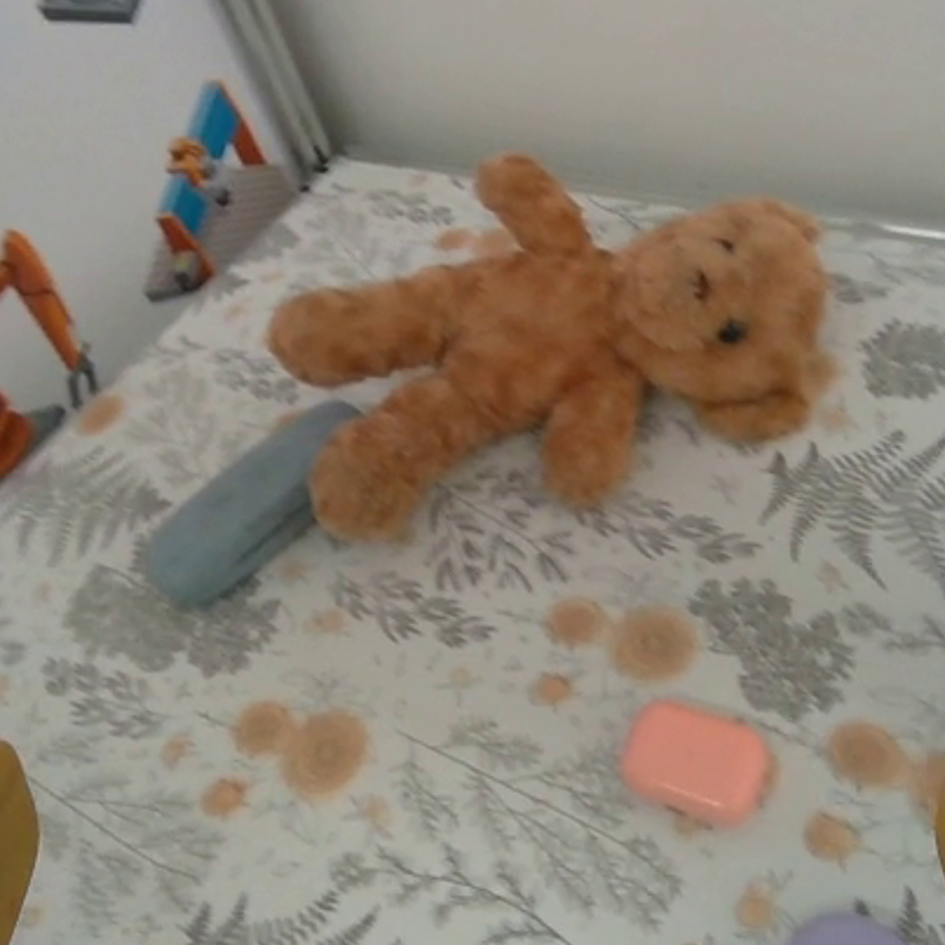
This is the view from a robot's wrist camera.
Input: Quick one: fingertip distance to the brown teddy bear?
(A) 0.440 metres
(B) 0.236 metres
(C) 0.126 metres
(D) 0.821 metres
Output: (A) 0.440 metres
